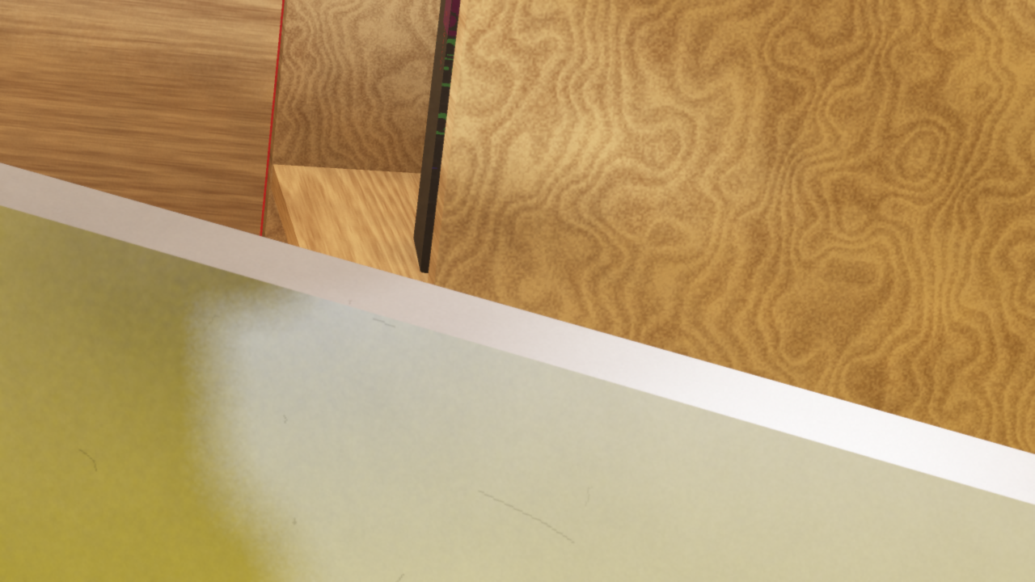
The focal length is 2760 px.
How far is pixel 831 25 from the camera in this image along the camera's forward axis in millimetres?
731

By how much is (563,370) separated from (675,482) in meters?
0.026

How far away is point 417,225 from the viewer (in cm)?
101.7

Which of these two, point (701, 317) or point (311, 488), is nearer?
point (311, 488)

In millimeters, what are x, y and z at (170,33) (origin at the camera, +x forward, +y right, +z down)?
(1080, -136, -101)

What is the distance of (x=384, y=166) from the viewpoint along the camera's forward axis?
1105 mm

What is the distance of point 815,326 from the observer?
0.761 meters

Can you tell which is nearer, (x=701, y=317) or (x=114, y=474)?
(x=114, y=474)

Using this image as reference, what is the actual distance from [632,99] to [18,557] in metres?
0.270

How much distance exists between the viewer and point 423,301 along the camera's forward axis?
47.0 centimetres

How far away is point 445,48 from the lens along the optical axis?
97.0 cm

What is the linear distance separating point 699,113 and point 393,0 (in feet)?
1.207

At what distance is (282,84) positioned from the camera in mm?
1085

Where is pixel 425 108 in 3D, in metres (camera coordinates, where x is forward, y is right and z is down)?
(1.099, -0.037, -0.073)

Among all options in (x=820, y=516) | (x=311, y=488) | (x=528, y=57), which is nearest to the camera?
(x=820, y=516)

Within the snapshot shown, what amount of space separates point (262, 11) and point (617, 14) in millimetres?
384

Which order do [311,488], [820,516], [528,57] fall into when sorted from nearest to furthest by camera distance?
[820,516] < [311,488] < [528,57]

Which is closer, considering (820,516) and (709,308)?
(820,516)

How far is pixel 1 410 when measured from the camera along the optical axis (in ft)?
1.647

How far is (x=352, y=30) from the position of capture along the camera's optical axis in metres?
1.083

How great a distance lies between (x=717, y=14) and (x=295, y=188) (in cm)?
37.4

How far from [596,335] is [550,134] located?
0.877 ft

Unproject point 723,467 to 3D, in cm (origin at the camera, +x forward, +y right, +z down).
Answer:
(44.0, 3.3, 2.8)
